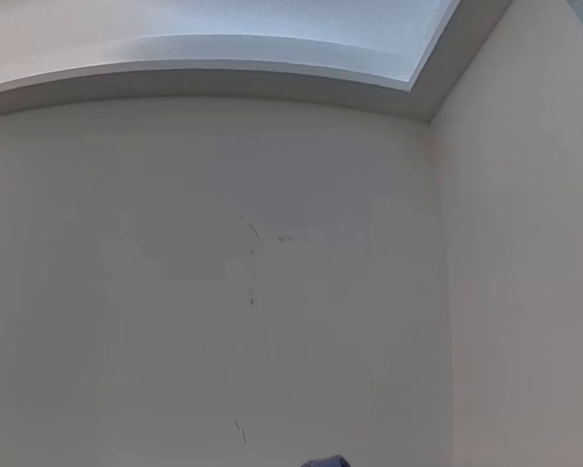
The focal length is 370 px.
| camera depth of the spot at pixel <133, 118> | 1.39 metres |
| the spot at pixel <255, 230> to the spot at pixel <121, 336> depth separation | 0.18 metres |
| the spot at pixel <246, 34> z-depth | 1.40 metres |
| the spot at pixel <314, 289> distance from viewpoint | 1.14 metres |
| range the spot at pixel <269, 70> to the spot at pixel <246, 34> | 0.25 metres |
